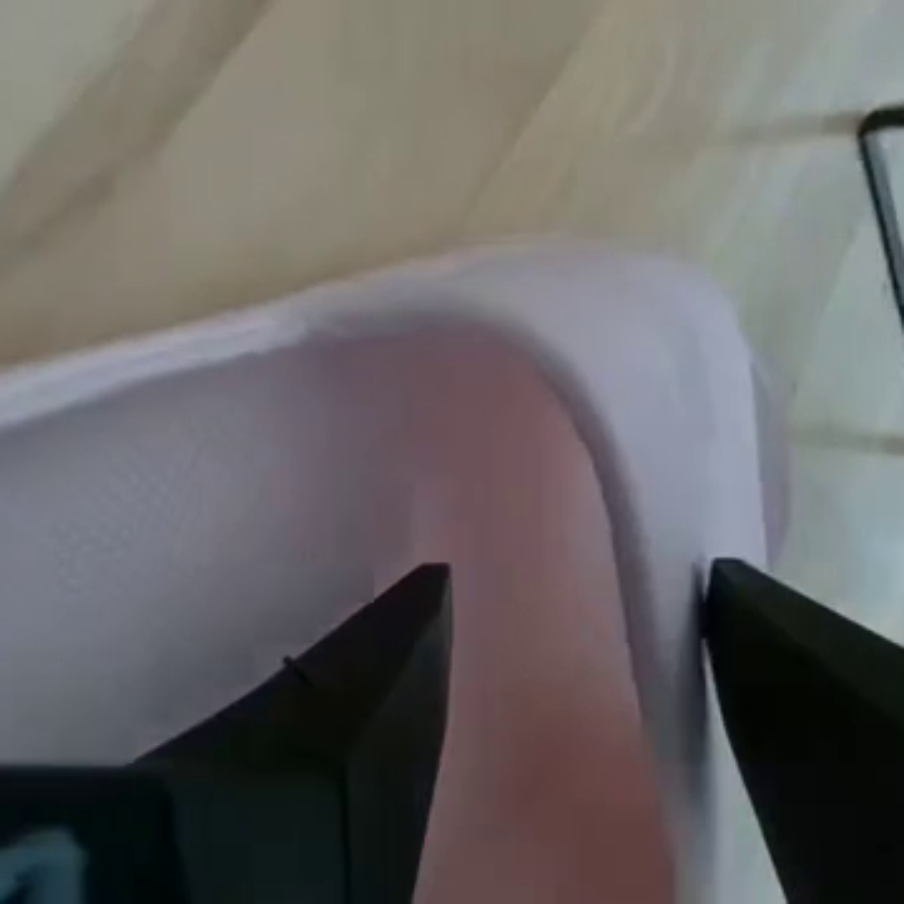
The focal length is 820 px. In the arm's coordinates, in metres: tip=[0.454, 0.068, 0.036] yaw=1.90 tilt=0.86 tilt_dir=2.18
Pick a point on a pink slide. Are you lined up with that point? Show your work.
Pink slide: at (23, 556)
Going straight down, the gripper lands at: (576, 598)
Gap right in the picture: about -0.055 m
Gap up in the picture: about 0.010 m
Picture right, in the arm's axes = (cos(yaw), sin(yaw)) = (cos(1.90), sin(1.90)) = (-0.323, 0.946)
Picture up, in the arm's axes = (-sin(yaw), cos(yaw)) = (-0.946, -0.323)
Move = gap right * picture right + gap up * picture up = -0.055 * (-0.323, 0.946) + 0.010 * (-0.946, -0.323) = (0.008, -0.055) m
Goal = tip + move = (0.454, 0.068) + (0.008, -0.055) = (0.462, 0.013) m
Length of the move = sqrt(0.008^2 + (-0.055)^2) = 0.056 m
Lined up (within 0.02 m)? 0.056 >= 0.02, so no
